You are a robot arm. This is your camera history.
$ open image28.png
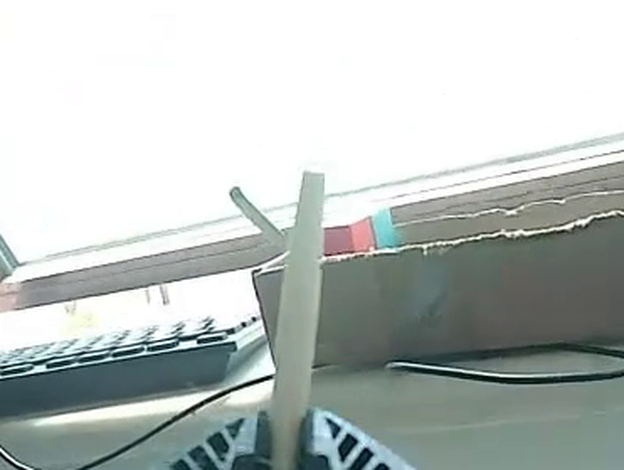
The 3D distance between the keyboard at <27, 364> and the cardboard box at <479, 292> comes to 250mm.
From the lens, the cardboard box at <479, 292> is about 306mm away.
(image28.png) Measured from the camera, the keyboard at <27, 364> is 411mm away.
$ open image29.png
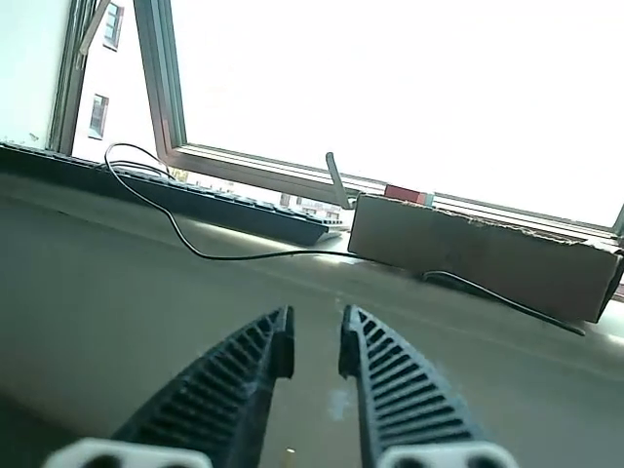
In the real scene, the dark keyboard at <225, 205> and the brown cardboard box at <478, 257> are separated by 208mm, point to point.
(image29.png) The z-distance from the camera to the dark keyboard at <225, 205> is 376mm.
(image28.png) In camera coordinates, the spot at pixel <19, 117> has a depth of 793mm.
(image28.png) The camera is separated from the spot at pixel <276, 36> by 687mm.
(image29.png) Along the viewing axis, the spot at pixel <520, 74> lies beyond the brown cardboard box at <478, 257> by 275mm.
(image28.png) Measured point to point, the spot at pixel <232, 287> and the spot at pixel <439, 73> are 308mm apart.
